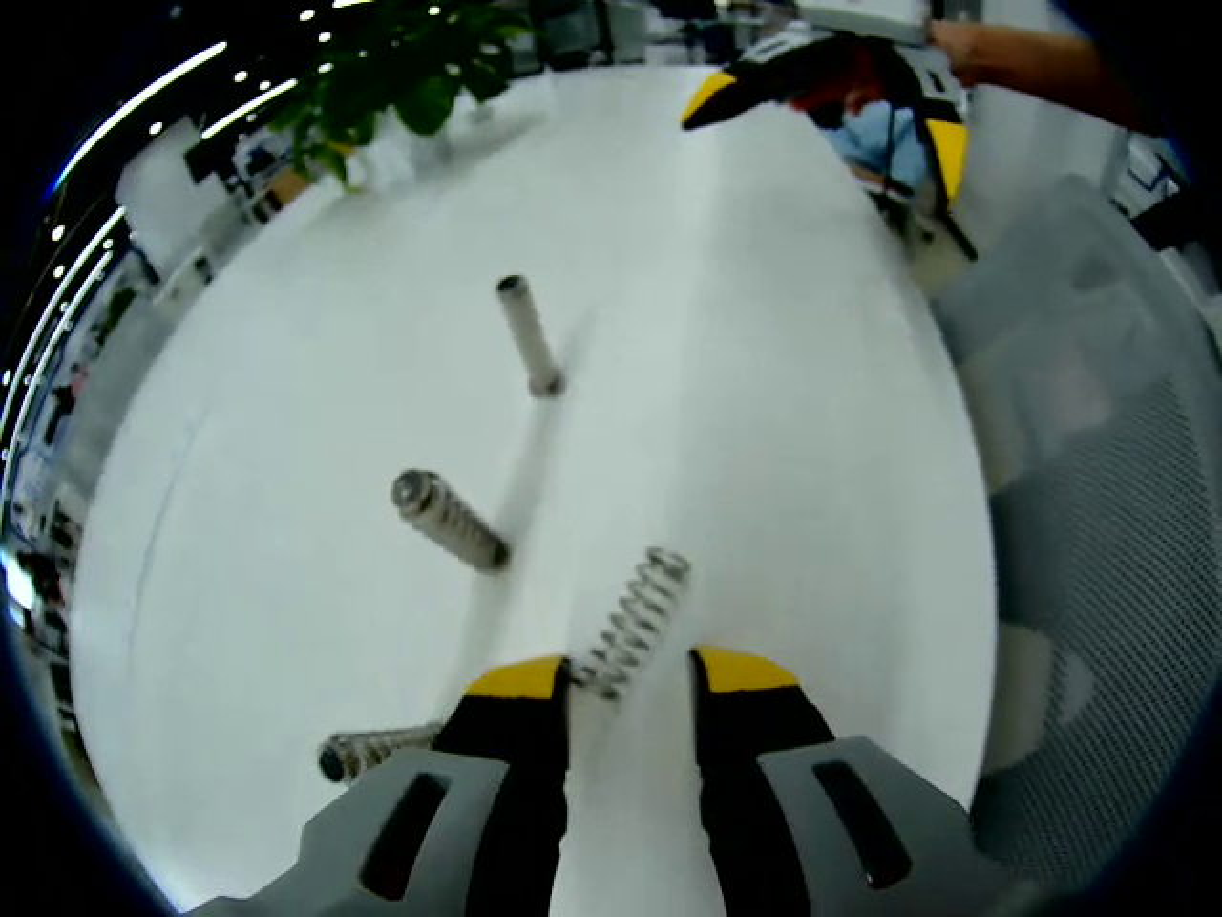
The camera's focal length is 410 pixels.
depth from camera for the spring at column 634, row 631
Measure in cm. 12.5
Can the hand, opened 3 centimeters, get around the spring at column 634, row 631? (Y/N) Y.
